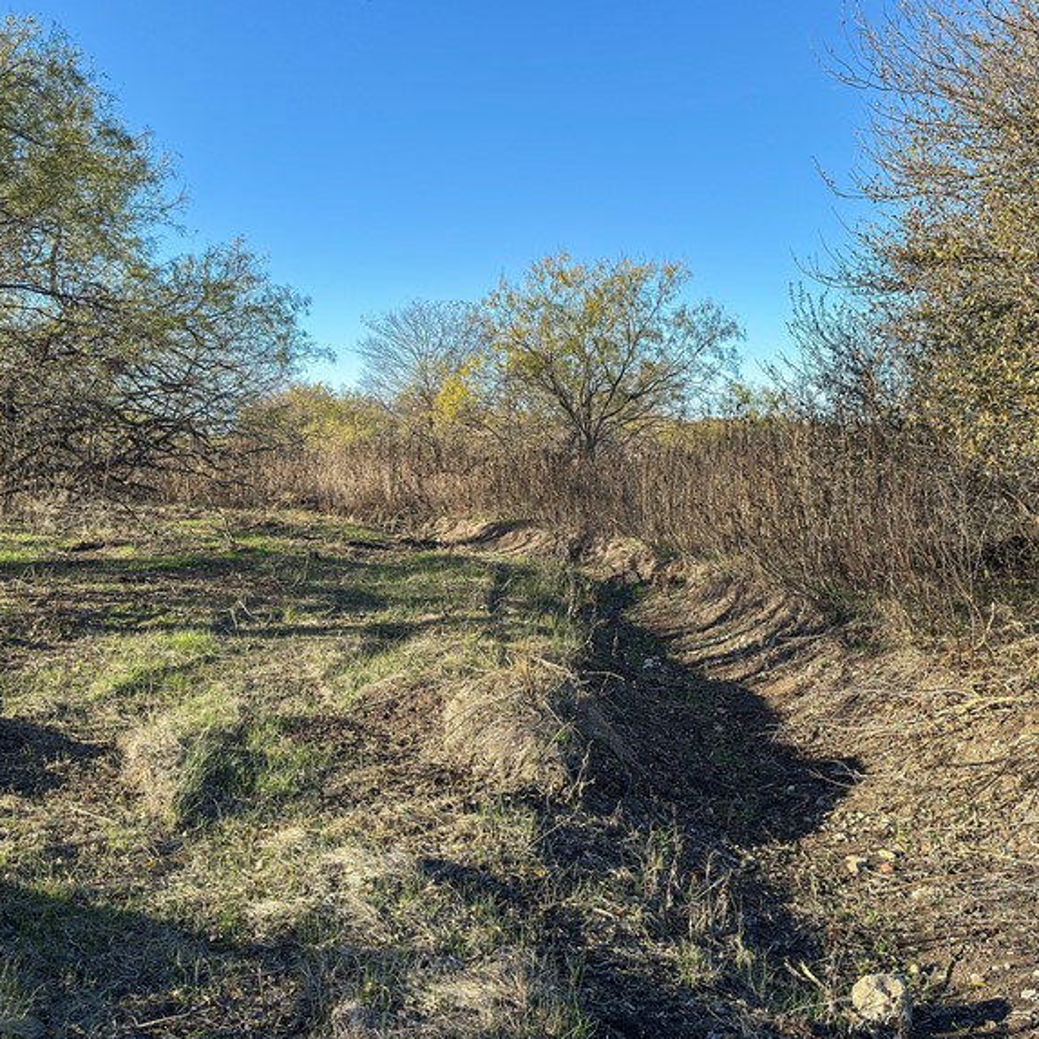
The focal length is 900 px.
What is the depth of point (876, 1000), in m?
3.168
